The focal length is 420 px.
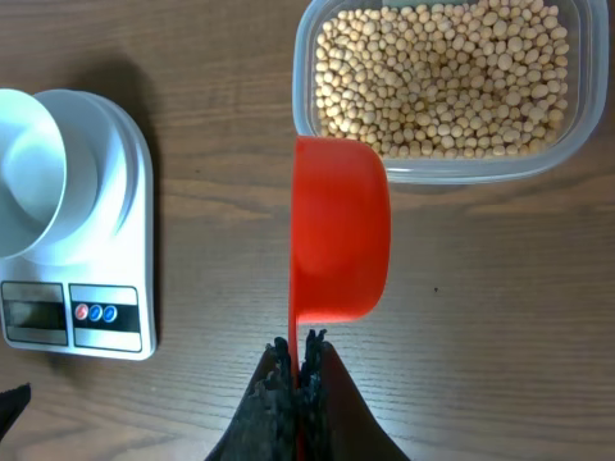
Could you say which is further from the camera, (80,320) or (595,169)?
(80,320)

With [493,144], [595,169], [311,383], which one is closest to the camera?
[311,383]

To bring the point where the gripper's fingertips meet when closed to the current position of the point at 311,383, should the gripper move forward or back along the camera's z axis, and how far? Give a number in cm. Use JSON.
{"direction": "back", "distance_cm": 1.8}

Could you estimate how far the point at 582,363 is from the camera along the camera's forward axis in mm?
275

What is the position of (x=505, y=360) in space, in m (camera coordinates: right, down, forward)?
(0.132, 0.087, 0.285)

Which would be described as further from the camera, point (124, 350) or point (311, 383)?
point (124, 350)

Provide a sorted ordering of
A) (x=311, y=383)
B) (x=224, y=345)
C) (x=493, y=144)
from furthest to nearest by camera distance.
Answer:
1. (x=224, y=345)
2. (x=493, y=144)
3. (x=311, y=383)

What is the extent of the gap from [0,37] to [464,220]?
1.483ft

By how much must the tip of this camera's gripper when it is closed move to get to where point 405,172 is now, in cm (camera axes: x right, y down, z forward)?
(5.8, -6.6, 13.6)

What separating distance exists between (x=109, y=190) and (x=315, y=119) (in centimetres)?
17.1

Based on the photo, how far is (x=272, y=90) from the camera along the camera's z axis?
12.67 inches

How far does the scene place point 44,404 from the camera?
0.368 meters

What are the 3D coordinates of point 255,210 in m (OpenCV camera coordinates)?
(-0.041, -0.016, 0.324)

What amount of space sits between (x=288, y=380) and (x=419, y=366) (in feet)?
0.788

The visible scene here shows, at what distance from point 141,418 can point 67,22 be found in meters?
0.359

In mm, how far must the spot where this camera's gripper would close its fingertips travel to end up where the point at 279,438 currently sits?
33

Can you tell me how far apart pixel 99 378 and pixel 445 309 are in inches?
11.59

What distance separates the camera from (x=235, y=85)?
329 mm

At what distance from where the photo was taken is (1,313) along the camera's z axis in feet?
1.173

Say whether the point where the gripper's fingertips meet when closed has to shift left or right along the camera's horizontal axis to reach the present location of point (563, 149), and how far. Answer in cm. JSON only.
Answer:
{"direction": "right", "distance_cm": 13.3}

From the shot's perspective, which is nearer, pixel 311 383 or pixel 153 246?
pixel 311 383

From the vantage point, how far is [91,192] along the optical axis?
30.2 cm

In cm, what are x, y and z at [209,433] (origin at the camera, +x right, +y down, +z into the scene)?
(-7.9, 16.4, 33.1)

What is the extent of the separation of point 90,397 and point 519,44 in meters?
0.418

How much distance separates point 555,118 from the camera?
0.739 feet

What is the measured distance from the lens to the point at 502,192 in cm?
28.6

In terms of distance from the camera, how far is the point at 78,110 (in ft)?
1.033
